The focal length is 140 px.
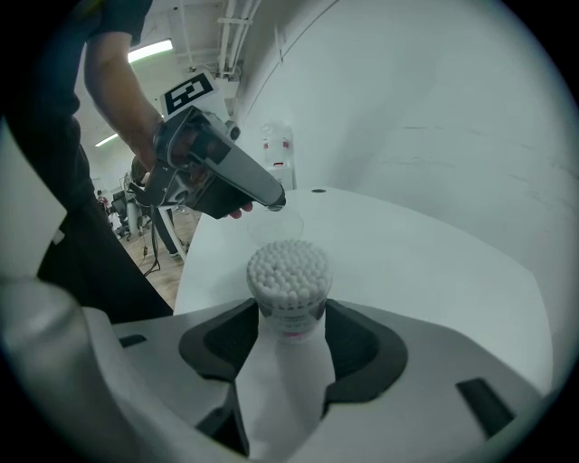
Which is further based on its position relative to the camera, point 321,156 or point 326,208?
point 321,156

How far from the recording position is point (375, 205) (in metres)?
0.399

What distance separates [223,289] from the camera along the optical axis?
0.154 meters

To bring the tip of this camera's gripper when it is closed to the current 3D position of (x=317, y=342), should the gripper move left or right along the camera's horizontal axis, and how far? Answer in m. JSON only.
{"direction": "right", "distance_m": 0.032}

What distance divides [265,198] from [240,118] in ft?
16.145

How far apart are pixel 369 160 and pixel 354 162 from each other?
11.0 centimetres

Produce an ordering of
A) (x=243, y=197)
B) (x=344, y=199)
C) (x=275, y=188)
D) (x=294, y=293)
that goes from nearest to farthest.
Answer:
(x=294, y=293) < (x=275, y=188) < (x=243, y=197) < (x=344, y=199)

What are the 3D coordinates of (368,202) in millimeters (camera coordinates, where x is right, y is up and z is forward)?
(275, 103, 438)

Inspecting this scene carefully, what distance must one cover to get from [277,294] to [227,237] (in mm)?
243

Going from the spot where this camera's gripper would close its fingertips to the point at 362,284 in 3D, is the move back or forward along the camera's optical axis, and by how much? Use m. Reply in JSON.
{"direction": "forward", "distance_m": 0.048}

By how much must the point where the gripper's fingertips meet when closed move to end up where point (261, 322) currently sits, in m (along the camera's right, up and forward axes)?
(-0.024, -0.044, 0.022)

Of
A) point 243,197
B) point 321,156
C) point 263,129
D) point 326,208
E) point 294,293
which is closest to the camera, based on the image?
point 294,293

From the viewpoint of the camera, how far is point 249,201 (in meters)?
0.153

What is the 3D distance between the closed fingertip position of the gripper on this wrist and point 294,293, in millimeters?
47

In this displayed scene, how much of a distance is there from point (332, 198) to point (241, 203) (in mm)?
409

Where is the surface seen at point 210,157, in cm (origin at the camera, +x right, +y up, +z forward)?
(-6.6, 6.0, 9.5)

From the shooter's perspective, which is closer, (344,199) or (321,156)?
(344,199)

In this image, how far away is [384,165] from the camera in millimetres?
565

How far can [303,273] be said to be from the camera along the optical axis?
0.074 meters

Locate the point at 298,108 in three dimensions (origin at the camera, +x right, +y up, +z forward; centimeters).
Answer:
(6.8, 113.3, 101.3)

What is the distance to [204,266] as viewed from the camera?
0.633 ft

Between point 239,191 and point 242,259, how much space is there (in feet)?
0.362

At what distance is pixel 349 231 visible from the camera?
10.77 inches

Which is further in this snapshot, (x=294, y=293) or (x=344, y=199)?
(x=344, y=199)

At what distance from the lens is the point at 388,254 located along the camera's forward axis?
19.7 cm

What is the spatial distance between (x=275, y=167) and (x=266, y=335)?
58.77 inches

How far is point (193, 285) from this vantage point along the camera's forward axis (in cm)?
15.7
